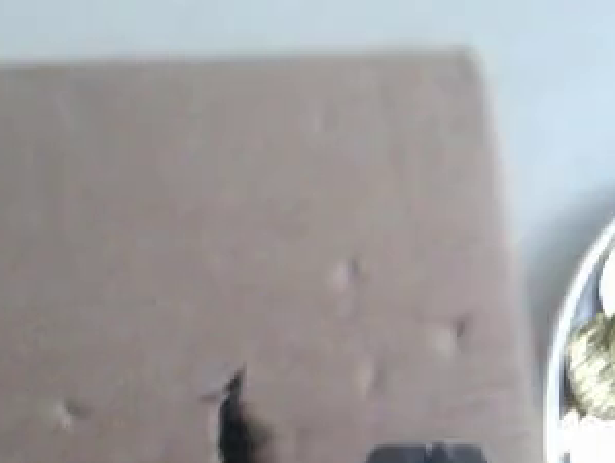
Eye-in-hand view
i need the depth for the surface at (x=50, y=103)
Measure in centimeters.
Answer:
21.6 cm.
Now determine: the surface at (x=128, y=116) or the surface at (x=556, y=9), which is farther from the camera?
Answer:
The surface at (x=556, y=9).
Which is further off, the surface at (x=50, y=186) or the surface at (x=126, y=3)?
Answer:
The surface at (x=126, y=3).
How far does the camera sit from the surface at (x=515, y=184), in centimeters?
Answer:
34.5 cm.
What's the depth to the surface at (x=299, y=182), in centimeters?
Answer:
22.0 cm.
